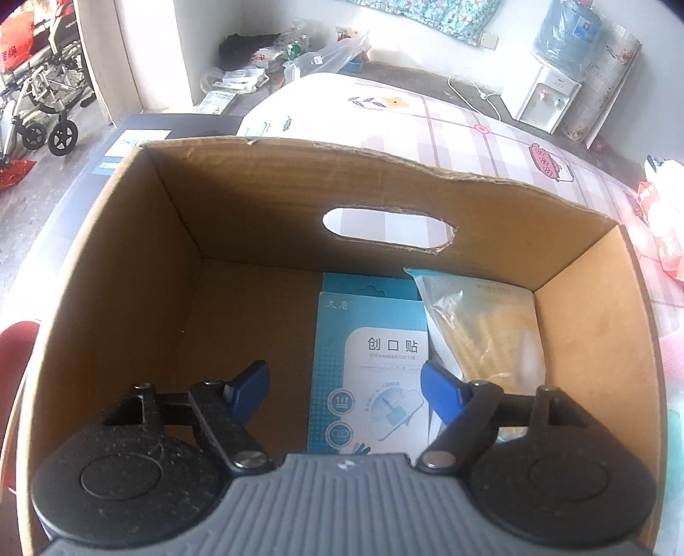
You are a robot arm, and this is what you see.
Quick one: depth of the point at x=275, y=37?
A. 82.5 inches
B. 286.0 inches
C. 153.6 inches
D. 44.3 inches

D.

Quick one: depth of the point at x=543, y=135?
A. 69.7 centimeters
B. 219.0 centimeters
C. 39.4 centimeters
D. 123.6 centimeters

D.

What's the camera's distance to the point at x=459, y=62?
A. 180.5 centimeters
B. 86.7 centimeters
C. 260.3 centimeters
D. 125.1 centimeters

D.

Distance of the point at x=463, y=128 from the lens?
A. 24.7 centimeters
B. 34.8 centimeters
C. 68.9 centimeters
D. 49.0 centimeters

B.

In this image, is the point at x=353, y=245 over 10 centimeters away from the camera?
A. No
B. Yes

B.

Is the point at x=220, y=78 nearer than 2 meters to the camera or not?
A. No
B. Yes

B.

